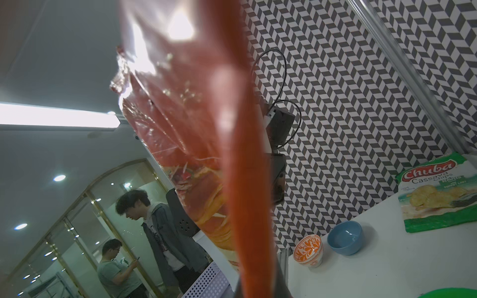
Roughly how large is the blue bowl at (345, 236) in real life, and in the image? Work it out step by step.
Physical size ≈ 11.6 cm
Edge pixels: (328, 242), (363, 234)
Size in pixels = √((363 − 328)² + (242 − 234)²) = 36 px
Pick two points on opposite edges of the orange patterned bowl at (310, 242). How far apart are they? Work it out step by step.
Physical size ≈ 10.8 cm
Edge pixels: (294, 259), (321, 241)
Size in pixels = √((321 − 294)² + (259 − 241)²) = 32 px
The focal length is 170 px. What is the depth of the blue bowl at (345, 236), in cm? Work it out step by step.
Depth = focal length × physical size ÷ size in pixels = 170 × 11.6 ÷ 36 = 54.8 cm
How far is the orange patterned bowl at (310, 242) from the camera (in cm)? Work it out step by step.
Depth = focal length × physical size ÷ size in pixels = 170 × 10.8 ÷ 32 = 57.4 cm
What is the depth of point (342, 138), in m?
0.622
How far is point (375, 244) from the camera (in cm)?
46.5
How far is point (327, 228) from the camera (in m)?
0.682
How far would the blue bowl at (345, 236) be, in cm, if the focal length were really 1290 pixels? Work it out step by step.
Depth = focal length × physical size ÷ size in pixels = 1290 × 11.6 ÷ 36 = 415.7 cm
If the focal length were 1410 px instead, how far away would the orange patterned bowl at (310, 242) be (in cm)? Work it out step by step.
Depth = focal length × physical size ÷ size in pixels = 1410 × 10.8 ÷ 32 = 475.9 cm
